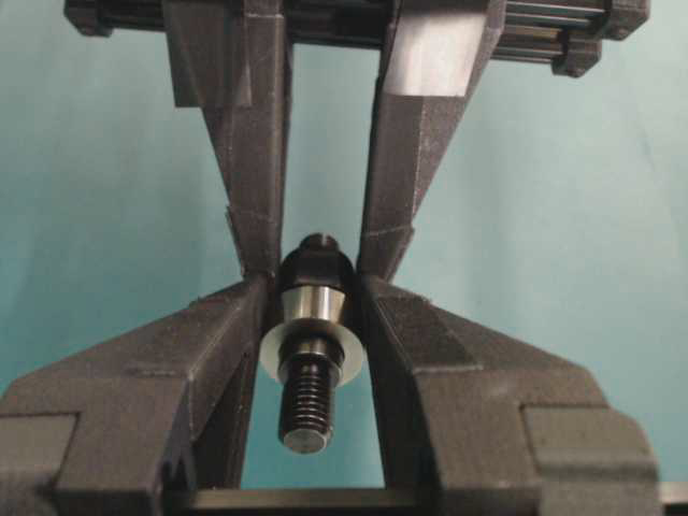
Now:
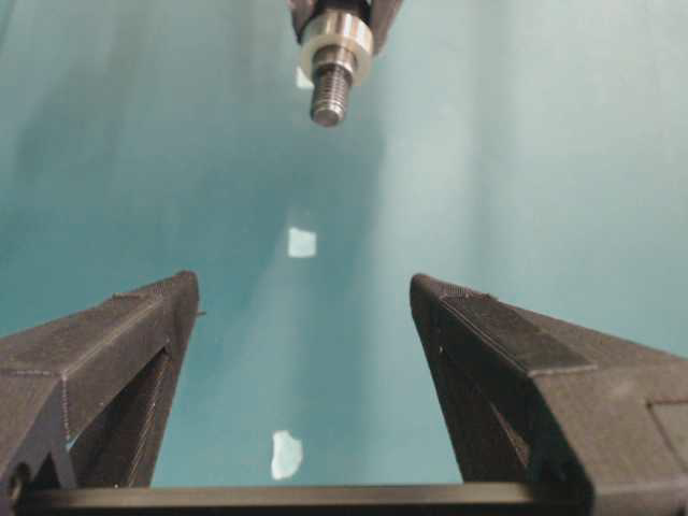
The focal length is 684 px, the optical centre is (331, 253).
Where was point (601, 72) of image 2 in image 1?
[647, 268]
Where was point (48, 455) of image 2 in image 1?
on the gripper
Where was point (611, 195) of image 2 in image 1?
[684, 439]
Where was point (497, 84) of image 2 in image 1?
[520, 290]
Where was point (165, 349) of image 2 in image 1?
on the gripper
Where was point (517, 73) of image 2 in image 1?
[544, 274]
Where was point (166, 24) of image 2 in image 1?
[94, 226]
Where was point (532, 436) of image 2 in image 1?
on the gripper
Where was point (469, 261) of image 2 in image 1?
out of view
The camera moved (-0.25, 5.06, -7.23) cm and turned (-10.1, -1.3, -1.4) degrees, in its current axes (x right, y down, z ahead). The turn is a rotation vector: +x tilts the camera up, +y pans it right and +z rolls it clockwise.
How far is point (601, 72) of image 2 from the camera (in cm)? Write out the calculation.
Match in image 1: (647, 268)
Lens distortion: small
Corrected for the turn = (647, 268) rotated by (10.1, 1.3, 1.4) degrees = (671, 154)
Disparity in y = 154 - 72 = 82 px
Pixels from centre = 154 - 253 = -99 px
Depth = (focal length · move down - pixels from centre · move ahead) / disparity = (684 · 5.06 - (-99) · (-7.23)) / 82 = (3461.04 - 715.77) / 82 = 2745.27 / 82 = 33.5 cm
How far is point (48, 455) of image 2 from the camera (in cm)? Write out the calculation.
Match in image 1: it moves with the camera, so can't triangulate
Depth by eye ≈ 8.0 cm
